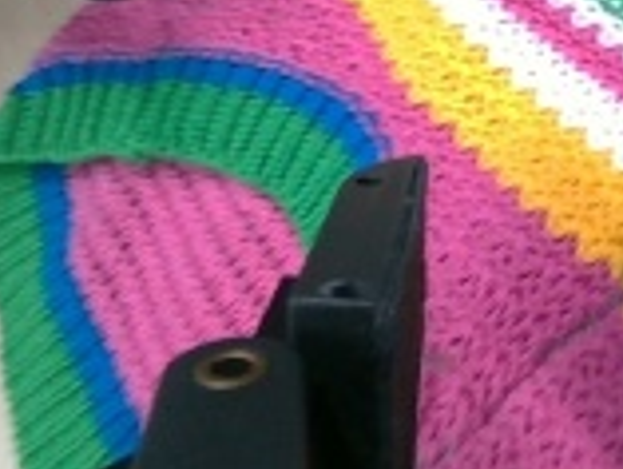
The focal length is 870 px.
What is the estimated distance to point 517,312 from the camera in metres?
0.12

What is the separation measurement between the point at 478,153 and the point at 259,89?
5.1cm

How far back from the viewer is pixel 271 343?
0.07 meters

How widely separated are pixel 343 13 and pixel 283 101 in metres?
0.02

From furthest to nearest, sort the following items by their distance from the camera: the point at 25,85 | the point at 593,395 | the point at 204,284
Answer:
the point at 25,85
the point at 204,284
the point at 593,395

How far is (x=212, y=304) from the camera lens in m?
0.16

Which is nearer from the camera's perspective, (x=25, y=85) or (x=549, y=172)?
(x=549, y=172)

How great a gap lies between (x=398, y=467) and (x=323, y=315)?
17mm

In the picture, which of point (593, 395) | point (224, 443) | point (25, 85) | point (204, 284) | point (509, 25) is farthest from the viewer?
point (25, 85)

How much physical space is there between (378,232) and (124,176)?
11.5 centimetres

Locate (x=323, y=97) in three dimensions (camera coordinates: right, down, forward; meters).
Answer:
(0.003, -0.025, 0.161)

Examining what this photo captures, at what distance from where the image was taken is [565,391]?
119mm

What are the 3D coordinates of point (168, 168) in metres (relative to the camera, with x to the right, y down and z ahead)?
(-0.028, -0.014, 0.182)

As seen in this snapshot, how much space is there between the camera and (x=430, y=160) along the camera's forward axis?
14.2cm

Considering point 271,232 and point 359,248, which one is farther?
point 271,232

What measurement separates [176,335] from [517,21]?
8.2cm

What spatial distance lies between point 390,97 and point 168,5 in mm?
64

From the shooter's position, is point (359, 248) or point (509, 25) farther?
point (509, 25)

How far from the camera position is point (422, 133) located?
0.476 feet

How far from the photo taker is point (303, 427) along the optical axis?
63mm

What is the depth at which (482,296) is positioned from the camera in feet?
0.42

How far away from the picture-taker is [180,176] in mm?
180

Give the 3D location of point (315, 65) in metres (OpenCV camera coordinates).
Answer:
(0.001, -0.032, 0.165)
